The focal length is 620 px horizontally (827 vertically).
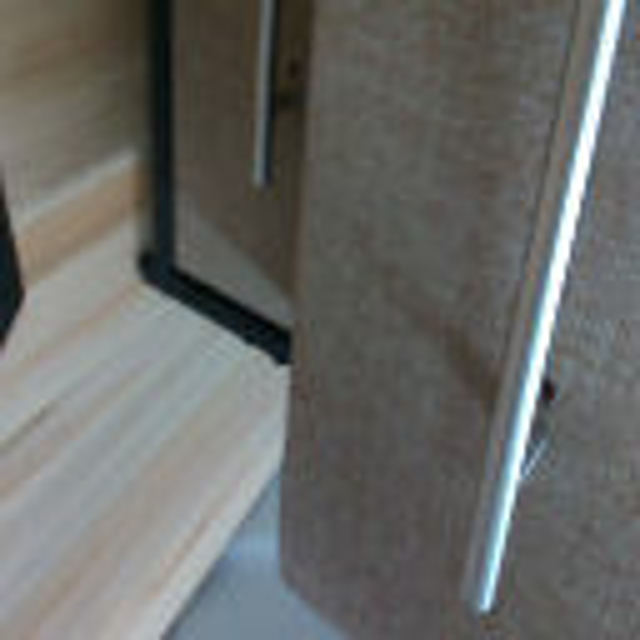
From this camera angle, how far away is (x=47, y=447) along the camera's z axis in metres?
0.453

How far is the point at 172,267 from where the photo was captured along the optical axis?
1.716ft

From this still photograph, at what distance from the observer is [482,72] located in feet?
0.655

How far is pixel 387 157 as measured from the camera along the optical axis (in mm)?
224

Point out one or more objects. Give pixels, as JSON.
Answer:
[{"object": "long silver handle", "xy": [537, 352]}]

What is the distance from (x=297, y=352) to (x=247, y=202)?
0.226 meters

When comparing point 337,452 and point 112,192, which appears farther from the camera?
point 112,192

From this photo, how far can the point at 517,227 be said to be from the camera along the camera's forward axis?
20.4 cm

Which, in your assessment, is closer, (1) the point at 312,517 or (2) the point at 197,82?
(1) the point at 312,517

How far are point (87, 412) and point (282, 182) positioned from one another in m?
0.204

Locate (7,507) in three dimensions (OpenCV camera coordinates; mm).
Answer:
(-215, 97, 429)

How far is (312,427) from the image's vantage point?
0.278 m

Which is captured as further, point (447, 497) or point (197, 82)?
point (197, 82)

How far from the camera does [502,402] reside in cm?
19.1

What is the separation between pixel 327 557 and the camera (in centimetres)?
29.3

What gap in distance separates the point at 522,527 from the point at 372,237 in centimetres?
9.7

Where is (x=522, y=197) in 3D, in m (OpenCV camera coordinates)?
(0.065, -0.029, 0.201)

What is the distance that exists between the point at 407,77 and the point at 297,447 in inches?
5.34
